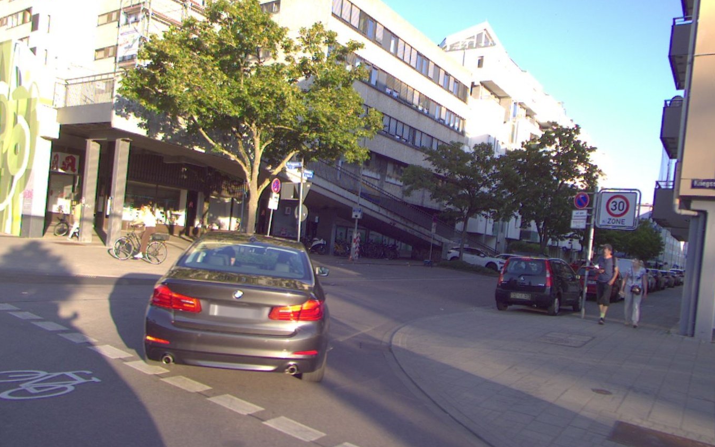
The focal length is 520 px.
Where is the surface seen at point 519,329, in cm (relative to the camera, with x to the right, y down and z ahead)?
(335, 211, 1066)

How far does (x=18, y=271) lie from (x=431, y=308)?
10.3 meters

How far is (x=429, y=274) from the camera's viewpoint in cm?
2871

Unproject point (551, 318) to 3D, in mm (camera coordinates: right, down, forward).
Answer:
(4826, 2290, 12821)

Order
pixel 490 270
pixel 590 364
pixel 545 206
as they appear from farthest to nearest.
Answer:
1. pixel 545 206
2. pixel 490 270
3. pixel 590 364

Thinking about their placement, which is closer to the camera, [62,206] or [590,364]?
[590,364]

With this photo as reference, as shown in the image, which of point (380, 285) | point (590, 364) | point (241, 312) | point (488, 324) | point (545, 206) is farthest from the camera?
point (545, 206)

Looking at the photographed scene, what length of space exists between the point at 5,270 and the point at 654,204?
1975 centimetres

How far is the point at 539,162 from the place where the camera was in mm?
52132

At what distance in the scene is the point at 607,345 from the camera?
30.1 ft

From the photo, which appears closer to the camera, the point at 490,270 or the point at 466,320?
the point at 466,320

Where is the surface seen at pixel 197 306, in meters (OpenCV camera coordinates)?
(-1.36, 0.68, 4.45)

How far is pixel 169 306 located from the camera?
4488 millimetres

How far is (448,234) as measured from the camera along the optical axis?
43559 millimetres

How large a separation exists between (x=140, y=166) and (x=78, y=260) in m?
18.0

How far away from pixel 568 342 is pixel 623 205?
4.91m

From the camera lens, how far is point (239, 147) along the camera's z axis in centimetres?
2090

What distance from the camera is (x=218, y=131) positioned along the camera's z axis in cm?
2315

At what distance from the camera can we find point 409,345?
8517mm

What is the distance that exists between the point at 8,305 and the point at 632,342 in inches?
418

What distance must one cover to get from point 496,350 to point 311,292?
4.67m

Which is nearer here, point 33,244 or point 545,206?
point 33,244

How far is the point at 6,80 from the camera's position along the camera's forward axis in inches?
936
